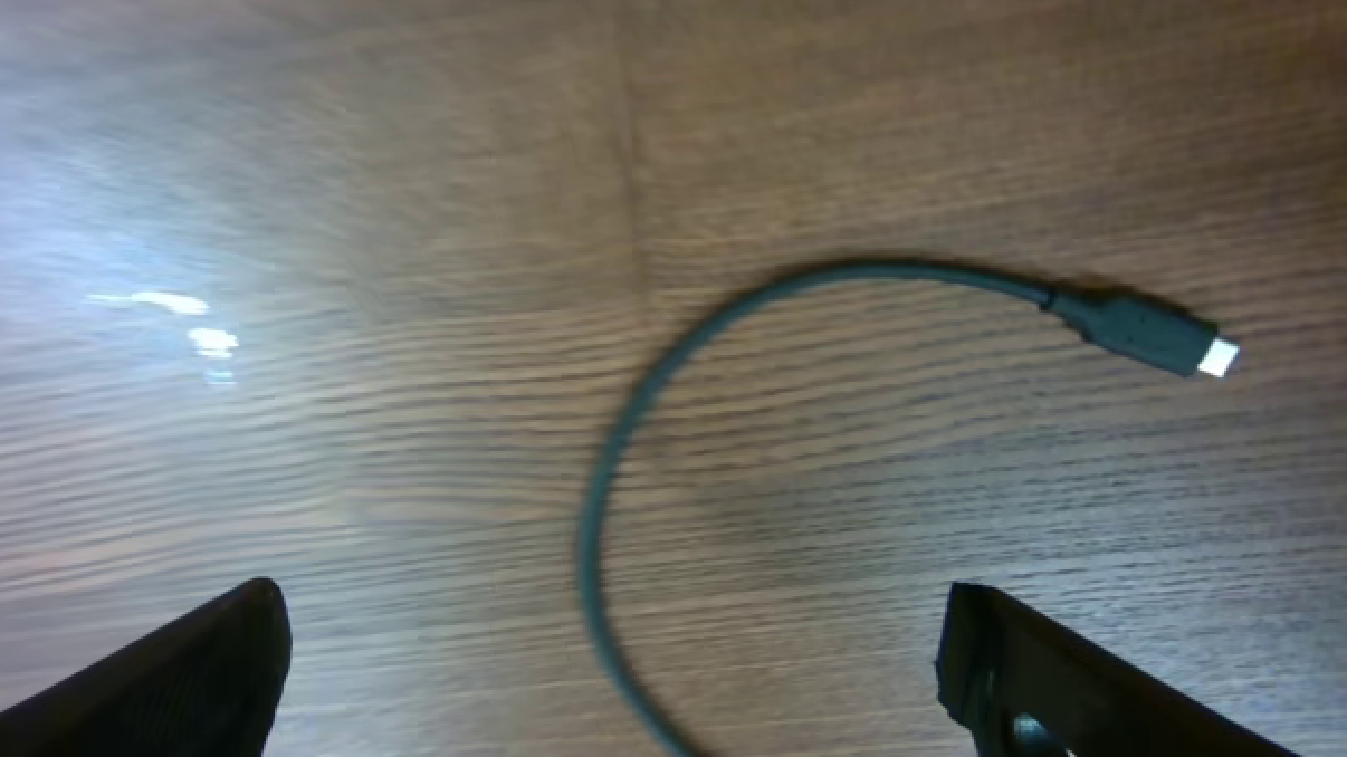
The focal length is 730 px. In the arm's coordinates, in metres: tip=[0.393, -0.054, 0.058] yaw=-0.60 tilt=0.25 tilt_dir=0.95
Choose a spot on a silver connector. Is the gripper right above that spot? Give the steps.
Silver connector: at (1220, 356)
Spot straight below the gripper: (624, 456)
Offset right in the picture ≈ 0.127 m
Offset up in the picture ≈ 0.024 m
Picture right, in the arm's axes = (cos(yaw), sin(yaw)) = (cos(-0.60), sin(-0.60)) = (0.825, -0.565)
Picture up, in the arm's axes = (-sin(yaw), cos(yaw)) = (0.565, 0.825)
Move = offset right * picture right + offset up * picture up = 0.127 * (0.825, -0.565) + 0.024 * (0.565, 0.825) = (0.118, -0.052) m
Target = tip + move = (0.393, -0.054) + (0.118, -0.052) = (0.511, -0.106) m
Distance to move = sqrt(0.118^2 + (-0.052)^2) = 0.129 m
Lined up (within 0.02 m)? 0.129 >= 0.02, so no
